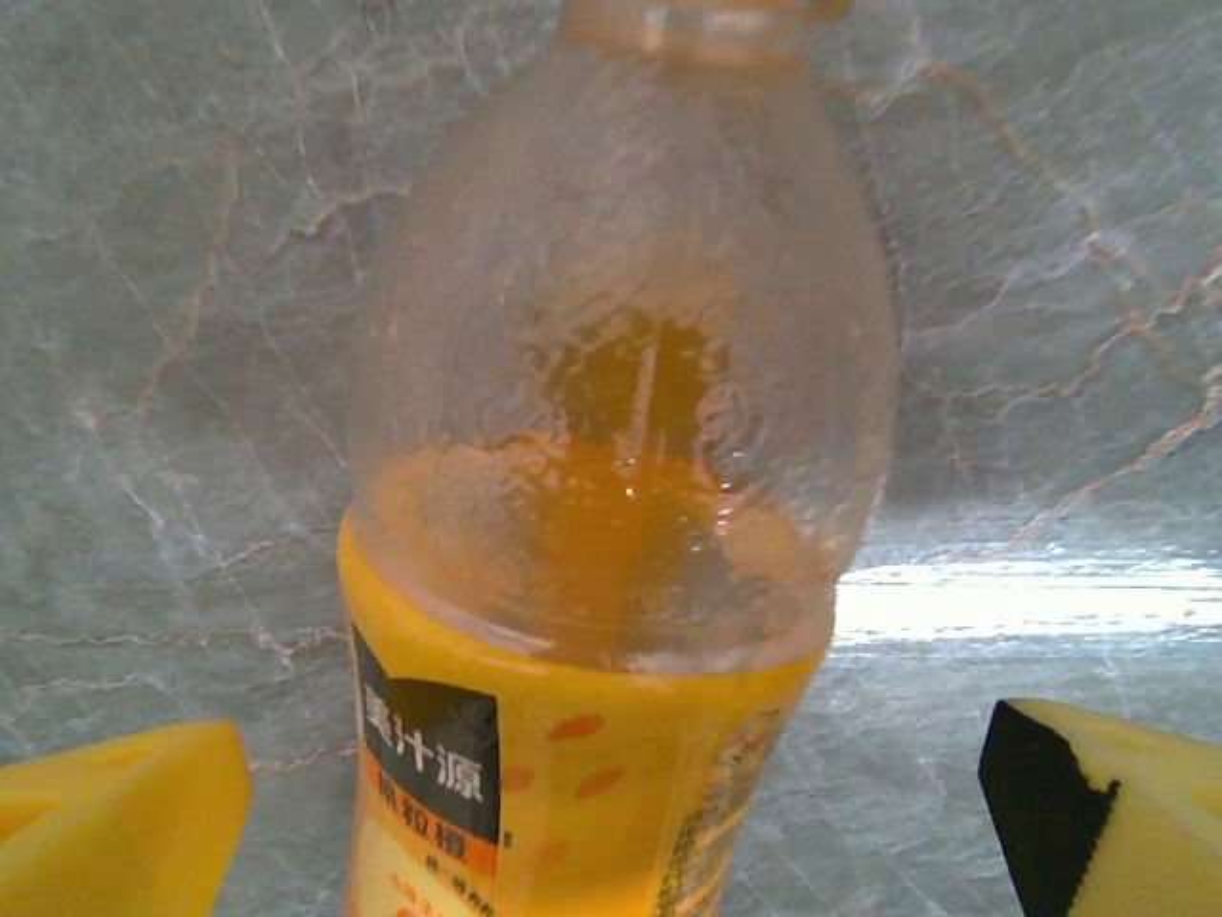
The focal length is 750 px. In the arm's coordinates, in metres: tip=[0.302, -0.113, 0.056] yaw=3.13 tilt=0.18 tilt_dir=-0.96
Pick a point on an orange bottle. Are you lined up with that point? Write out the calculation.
Orange bottle: at (625, 354)
Where the gripper would land: (611, 738)
Offset right in the picture ≈ -0.001 m
Offset up in the picture ≈ 0.043 m
Picture right, in the arm's axes = (cos(yaw), sin(yaw)) = (cos(3.13), sin(3.13)) = (-1.000, 0.012)
Picture up, in the arm's axes = (-sin(yaw), cos(yaw)) = (-0.012, -1.000)
Move = offset right · picture right + offset up · picture up = -0.001 · (-1.000, 0.012) + 0.043 · (-0.012, -1.000) = (0.000, -0.043) m
Target = tip + move = (0.302, -0.113) + (0.000, -0.043) = (0.302, -0.156) m
Distance to move = √(0.000² + (-0.043)²) = 0.043 m
Lined up (within 0.02 m)? 0.043 ≥ 0.02, so no
